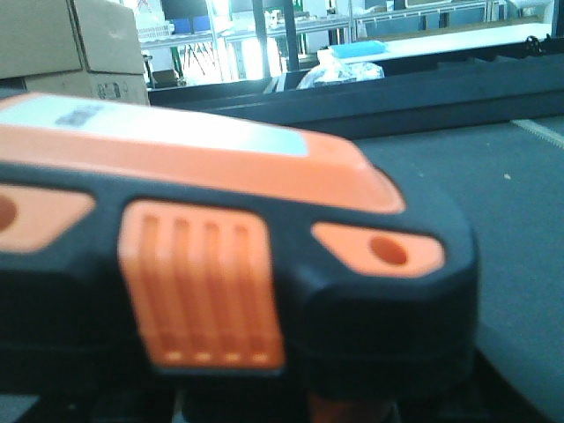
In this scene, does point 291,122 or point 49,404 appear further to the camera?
point 291,122

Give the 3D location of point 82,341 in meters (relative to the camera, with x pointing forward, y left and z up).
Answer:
(0.062, 0.028, -0.020)

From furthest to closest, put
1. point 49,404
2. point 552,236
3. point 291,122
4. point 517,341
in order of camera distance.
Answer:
point 291,122
point 552,236
point 517,341
point 49,404

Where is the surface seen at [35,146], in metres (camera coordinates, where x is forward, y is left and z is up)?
(0.073, 0.040, 0.009)

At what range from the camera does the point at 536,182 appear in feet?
1.624

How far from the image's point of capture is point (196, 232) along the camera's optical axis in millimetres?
64

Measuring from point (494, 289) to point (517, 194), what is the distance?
0.181 metres

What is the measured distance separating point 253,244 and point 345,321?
0.055ft

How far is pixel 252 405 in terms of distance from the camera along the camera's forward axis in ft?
0.248

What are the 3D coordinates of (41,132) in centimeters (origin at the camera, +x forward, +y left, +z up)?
(7.7, 4.2, 1.1)

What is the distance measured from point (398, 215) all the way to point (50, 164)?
0.057m

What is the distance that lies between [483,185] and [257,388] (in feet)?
1.638

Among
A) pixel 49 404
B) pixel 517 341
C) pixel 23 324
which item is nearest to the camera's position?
pixel 23 324

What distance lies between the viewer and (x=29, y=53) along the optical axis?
2.410ft

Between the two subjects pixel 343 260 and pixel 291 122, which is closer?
pixel 343 260

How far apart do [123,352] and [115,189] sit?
24mm

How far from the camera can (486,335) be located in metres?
0.088

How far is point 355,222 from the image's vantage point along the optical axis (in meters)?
0.070

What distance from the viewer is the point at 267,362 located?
6.7cm

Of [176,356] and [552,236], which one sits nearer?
[176,356]

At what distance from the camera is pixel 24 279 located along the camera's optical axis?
5.5cm

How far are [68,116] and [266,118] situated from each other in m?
0.657

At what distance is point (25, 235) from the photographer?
0.192 feet
